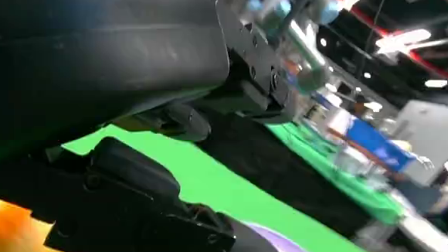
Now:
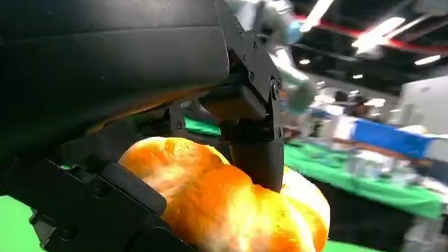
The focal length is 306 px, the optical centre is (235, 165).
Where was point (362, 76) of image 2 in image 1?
[371, 76]
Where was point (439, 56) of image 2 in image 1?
[447, 82]
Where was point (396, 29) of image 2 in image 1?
[420, 43]
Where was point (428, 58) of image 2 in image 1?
[437, 81]
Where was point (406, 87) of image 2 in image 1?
[409, 104]
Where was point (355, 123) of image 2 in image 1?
[353, 121]
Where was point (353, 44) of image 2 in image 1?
[376, 42]
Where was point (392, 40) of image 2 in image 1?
[413, 52]
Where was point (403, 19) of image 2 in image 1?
[430, 35]
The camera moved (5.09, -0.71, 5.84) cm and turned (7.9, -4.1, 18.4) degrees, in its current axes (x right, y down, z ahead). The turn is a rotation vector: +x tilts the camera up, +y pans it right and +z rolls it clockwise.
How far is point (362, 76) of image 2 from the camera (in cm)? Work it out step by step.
Same point in image 1: (371, 76)
Lens distortion: small
Corrected for the turn = (371, 76) rotated by (-7.9, 4.1, -18.4) degrees = (363, 77)
Disparity in x = 363 - 362 = 1 px, too small to triangulate
Depth ~ 566.2 cm
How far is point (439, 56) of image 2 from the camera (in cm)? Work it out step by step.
Same point in image 1: (447, 82)
Lens distortion: small
Corrected for the turn = (447, 82) rotated by (-7.9, 4.1, -18.4) degrees = (439, 57)
Disparity in y = 57 - 56 = 1 px, too small to triangulate
Depth ~ 538.9 cm
